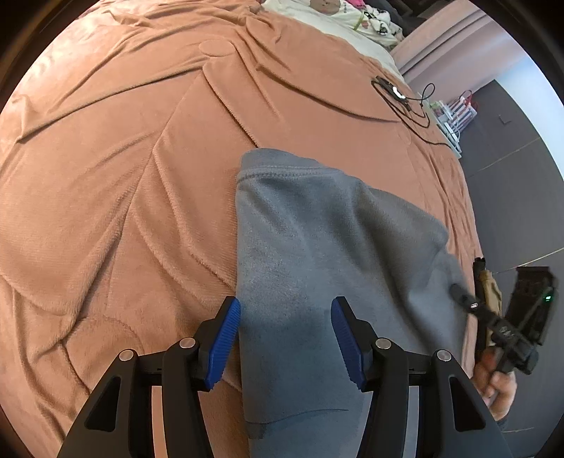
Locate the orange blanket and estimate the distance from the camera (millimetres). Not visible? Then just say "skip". (123, 175), 120 mm
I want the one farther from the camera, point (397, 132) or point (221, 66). Farther: point (397, 132)
